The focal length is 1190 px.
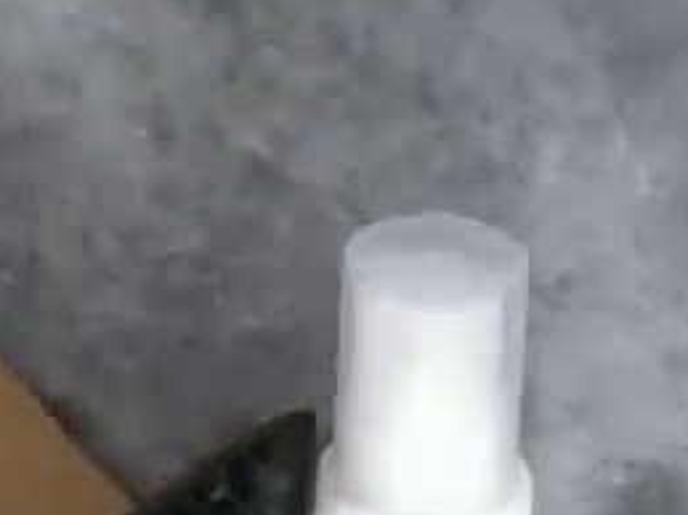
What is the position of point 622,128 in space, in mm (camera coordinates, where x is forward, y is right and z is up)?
(113, 27, 12)

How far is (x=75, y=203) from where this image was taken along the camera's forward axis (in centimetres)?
12.5

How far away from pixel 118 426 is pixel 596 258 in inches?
2.15

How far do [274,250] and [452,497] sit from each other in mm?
33

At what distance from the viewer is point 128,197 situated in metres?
0.124

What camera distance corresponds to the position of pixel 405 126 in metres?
0.117

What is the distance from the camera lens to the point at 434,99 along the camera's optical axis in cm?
11.6

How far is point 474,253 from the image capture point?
0.341 feet

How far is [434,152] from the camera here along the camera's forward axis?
11.7 cm

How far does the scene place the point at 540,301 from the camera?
4.72 inches

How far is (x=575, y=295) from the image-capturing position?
0.119 m

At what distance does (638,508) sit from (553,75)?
4.8cm

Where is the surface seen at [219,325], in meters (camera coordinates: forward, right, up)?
(0.126, -0.013, -0.007)

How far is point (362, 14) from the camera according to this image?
0.378 feet

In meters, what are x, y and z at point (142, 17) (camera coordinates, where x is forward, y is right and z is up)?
(0.119, -0.019, 0.023)

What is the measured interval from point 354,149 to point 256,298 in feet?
0.063

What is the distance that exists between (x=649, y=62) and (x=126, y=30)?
5.1 centimetres
